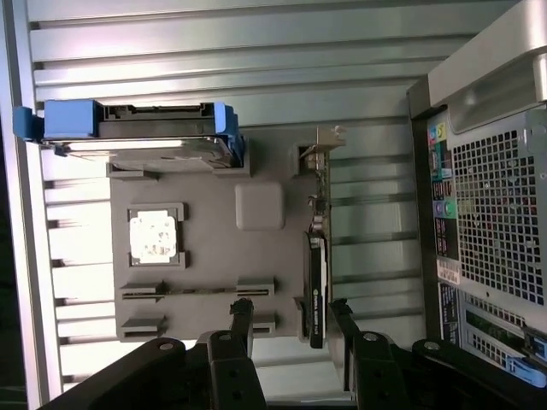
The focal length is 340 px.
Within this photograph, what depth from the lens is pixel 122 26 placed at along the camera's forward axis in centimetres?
33.6

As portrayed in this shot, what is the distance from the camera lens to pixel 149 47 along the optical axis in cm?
33.7

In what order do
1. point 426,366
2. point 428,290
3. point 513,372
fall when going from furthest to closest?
point 428,290, point 513,372, point 426,366

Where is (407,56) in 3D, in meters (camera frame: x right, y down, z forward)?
(0.137, -0.155, 0.340)

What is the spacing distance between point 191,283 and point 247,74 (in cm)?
21.7

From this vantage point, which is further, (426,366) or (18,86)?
(18,86)

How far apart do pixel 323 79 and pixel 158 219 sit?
21.4 cm

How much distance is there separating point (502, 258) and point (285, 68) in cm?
25.3

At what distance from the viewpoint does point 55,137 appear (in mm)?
178

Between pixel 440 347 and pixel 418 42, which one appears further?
pixel 418 42

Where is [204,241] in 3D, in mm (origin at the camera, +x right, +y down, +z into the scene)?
(-67, 32, 333)

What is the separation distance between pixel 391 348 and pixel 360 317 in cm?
25.8

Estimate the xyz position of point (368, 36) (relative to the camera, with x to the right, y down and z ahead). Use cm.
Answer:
(9.8, -17.6, 33.9)

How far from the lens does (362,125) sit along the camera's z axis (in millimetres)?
341

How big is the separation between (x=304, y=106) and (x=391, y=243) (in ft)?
0.542

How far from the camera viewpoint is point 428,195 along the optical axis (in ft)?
1.062

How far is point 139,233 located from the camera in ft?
1.040

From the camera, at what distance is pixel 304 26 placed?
1.109ft

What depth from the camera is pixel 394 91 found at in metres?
0.340

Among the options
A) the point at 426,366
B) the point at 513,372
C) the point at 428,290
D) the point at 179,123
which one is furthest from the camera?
the point at 428,290

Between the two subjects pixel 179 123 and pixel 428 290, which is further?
pixel 428 290

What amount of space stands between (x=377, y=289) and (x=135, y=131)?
0.895 feet

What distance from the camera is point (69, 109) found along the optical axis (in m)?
0.178
